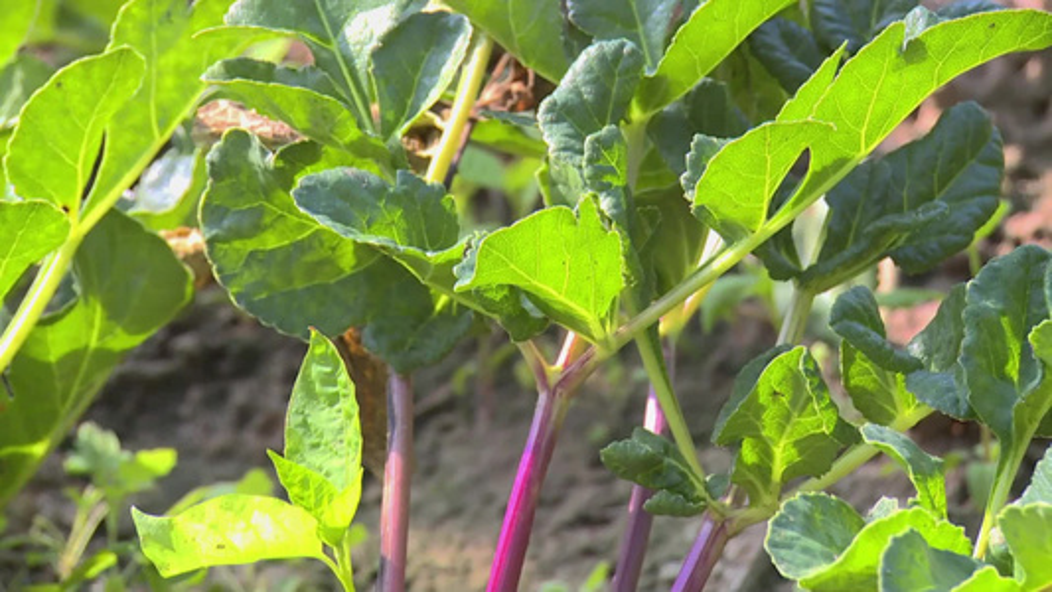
Please estimate how far the leafy green vegetable at 227,533 lies from the spot at pixel 304,111.
(1) 12 cm
(2) 25 cm
Answer:
1
Depth estimate for the broad green leaf at 285,245, please.
(1) 58 cm
(2) 35 cm
Answer:
1
Checking: how far is the spot at pixel 304,111 from my camera right now?
(1) 55 cm
(2) 34 cm
Answer:
1
How far away does the leafy green vegetable at 227,533 sit from the point where this was shot?
(1) 51 cm
(2) 28 cm
Answer:
1
